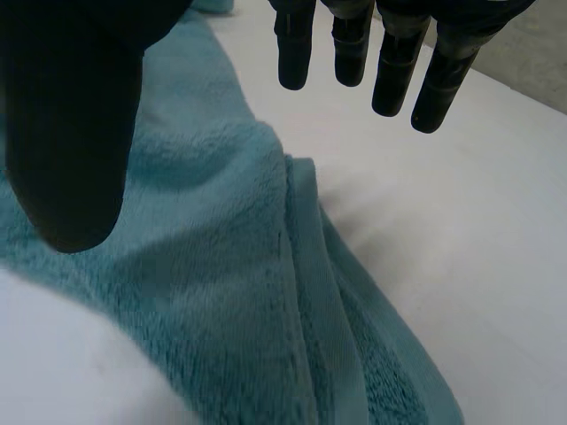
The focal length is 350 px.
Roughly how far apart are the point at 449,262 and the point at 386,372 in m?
0.113

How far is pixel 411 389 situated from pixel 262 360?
0.221 ft

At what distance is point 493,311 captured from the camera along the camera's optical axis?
21.6 centimetres

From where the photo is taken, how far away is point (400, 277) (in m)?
0.218

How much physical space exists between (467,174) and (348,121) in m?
0.124

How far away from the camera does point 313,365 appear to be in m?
0.151

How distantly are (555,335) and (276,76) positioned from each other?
336 millimetres

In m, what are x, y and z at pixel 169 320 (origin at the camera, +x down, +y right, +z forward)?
(0.049, -0.049, 0.154)

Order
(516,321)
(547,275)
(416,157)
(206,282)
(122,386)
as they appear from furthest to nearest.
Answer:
(416,157) → (547,275) → (516,321) → (206,282) → (122,386)

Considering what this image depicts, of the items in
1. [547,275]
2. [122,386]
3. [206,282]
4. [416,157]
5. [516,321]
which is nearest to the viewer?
[122,386]

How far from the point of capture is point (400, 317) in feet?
0.639

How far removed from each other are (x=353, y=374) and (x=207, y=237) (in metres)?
0.101

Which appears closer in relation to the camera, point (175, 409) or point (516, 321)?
point (175, 409)

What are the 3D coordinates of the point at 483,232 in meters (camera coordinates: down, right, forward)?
(0.018, 0.159, 0.272)

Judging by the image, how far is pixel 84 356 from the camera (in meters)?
0.150

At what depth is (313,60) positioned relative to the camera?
45.0 cm

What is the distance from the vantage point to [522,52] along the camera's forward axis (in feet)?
1.913

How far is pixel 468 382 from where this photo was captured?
0.581 ft

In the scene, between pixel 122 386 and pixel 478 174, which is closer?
pixel 122 386

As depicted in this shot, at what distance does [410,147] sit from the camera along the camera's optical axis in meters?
0.343

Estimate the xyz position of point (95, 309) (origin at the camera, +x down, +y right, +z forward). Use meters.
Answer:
(0.047, -0.088, 0.164)

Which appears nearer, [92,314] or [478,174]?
[92,314]

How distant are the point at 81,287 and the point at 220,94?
0.704ft
